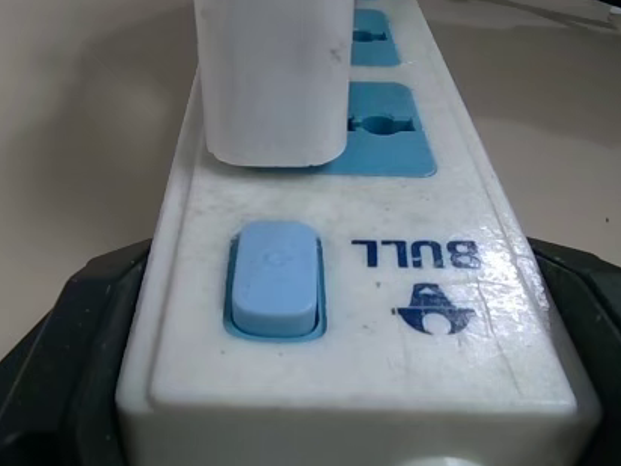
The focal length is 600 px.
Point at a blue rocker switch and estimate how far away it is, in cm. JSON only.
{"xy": [275, 281], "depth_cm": 7.7}
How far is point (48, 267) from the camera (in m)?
0.12
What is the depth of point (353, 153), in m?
0.10
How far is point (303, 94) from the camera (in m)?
0.09
